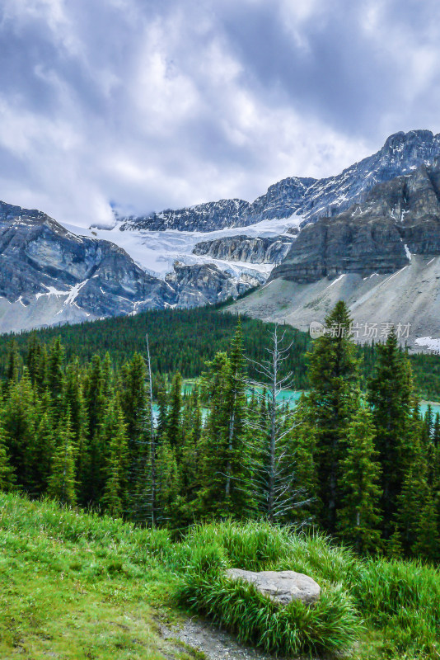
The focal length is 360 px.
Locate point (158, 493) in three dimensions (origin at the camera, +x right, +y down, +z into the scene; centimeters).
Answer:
(-440, 1173, 2552)

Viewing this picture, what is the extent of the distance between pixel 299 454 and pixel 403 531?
26.2 feet

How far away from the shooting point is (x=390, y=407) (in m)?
20.2

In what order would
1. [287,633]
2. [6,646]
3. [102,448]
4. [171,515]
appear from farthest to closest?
1. [102,448]
2. [171,515]
3. [287,633]
4. [6,646]

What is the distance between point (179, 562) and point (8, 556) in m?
3.15

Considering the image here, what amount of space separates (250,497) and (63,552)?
1156cm

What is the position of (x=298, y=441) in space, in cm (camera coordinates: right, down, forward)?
(428, 607, 1934)

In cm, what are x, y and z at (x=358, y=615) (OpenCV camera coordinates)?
(229, 471, 587)

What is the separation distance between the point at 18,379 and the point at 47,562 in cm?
6157

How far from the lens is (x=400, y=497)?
61.0 ft

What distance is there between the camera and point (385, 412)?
20328 mm

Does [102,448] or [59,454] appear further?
[102,448]

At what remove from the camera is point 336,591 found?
18.6 feet

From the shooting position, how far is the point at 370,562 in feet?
22.8

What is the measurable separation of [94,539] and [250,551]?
392 cm

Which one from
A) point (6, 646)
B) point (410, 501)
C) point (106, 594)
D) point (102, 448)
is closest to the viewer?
point (6, 646)

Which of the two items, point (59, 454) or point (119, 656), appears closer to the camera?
point (119, 656)

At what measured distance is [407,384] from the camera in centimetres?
2006

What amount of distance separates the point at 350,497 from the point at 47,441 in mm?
24390

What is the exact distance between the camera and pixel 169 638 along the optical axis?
5176 mm

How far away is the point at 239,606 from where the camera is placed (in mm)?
5465

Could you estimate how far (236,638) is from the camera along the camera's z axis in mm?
5320

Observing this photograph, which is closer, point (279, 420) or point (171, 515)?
point (279, 420)
